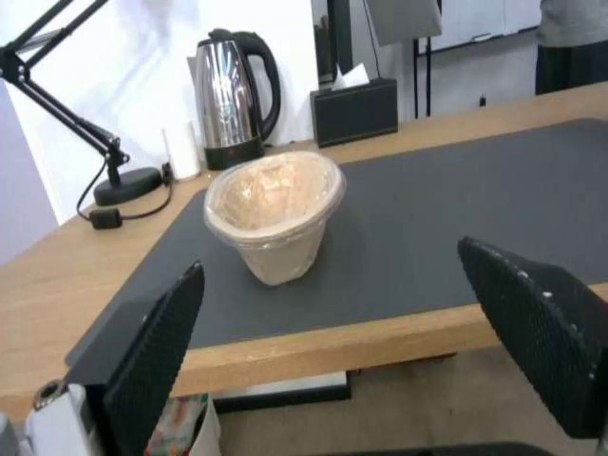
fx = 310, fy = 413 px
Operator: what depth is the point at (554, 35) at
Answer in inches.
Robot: 42.2 inches
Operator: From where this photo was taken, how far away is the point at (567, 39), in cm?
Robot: 103.8 centimeters
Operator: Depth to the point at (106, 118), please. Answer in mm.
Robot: 952 millimeters
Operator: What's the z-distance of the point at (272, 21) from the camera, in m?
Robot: 0.818 meters
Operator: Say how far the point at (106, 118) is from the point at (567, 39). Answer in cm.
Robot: 153.1 centimeters
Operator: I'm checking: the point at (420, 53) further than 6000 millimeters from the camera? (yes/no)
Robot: no
